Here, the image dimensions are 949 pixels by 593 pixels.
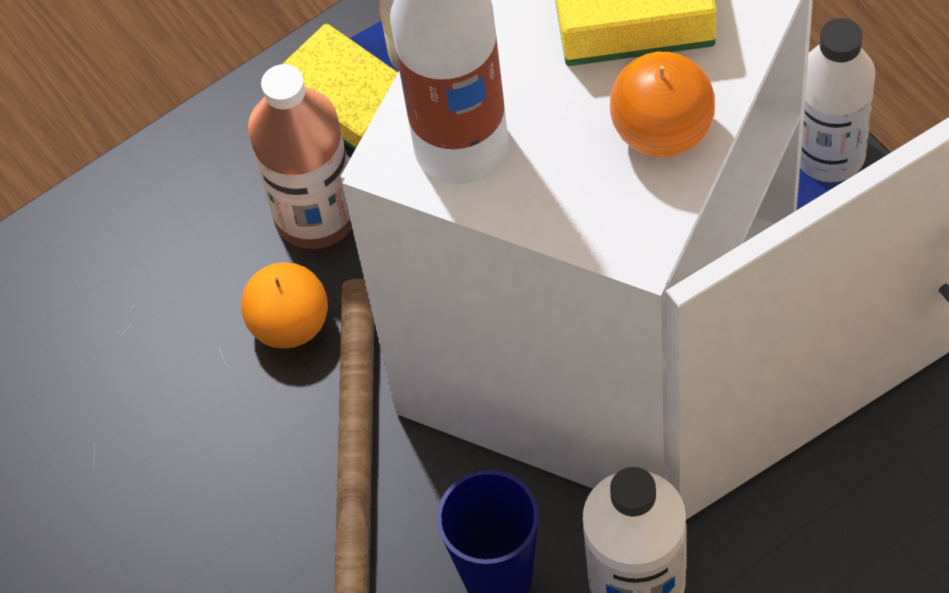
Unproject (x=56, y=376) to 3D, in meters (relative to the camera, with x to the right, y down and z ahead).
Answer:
(-0.317, 0.060, 1.834)

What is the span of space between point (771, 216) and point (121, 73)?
3.692 ft

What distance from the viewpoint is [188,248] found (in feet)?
6.170

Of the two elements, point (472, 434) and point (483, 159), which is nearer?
point (483, 159)

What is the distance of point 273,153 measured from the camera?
5.782 ft

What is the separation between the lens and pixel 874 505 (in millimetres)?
1731

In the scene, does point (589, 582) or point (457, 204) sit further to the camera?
point (589, 582)

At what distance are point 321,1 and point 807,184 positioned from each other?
1.040 meters

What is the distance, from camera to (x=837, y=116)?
5.848ft

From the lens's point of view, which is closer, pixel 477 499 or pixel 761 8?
pixel 761 8

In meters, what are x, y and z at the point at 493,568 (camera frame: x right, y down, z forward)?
(0.013, 0.183, 1.626)

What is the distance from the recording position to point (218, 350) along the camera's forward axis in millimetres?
1834

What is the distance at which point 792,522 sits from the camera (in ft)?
5.675

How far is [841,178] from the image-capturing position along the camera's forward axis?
6.100 feet

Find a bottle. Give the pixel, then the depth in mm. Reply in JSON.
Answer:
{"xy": [837, 104], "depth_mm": 1769}

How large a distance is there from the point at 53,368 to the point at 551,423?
40.4 cm

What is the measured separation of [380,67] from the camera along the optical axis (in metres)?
1.907

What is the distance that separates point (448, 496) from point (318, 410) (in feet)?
0.640
